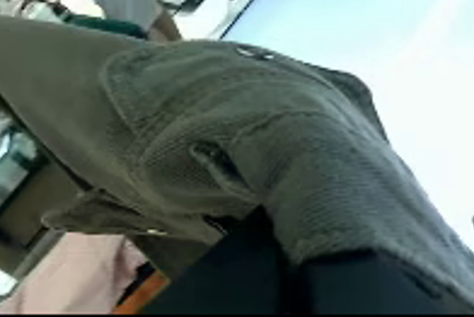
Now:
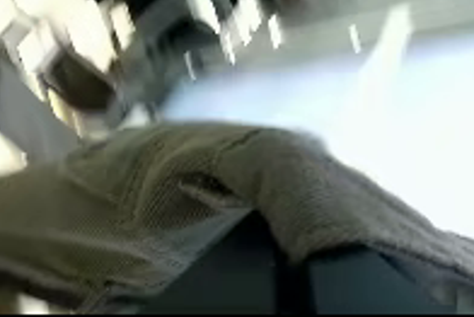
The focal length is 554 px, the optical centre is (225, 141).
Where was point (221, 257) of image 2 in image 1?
on the gripper
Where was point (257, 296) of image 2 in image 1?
on the gripper
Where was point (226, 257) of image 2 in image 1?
on the gripper
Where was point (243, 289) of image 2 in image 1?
on the gripper
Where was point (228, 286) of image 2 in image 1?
on the gripper
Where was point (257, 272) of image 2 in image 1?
on the gripper
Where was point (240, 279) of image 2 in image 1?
on the gripper
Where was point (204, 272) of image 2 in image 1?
on the gripper
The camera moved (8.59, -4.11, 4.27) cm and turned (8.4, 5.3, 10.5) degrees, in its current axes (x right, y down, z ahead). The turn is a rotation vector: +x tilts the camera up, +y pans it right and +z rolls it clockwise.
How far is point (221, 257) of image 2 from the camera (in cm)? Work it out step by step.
Match in image 1: it moves with the camera, so can't triangulate
Estimated depth ≈ 11.7 cm
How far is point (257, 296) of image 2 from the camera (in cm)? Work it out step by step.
Match in image 1: it moves with the camera, so can't triangulate
Estimated depth ≈ 10.1 cm
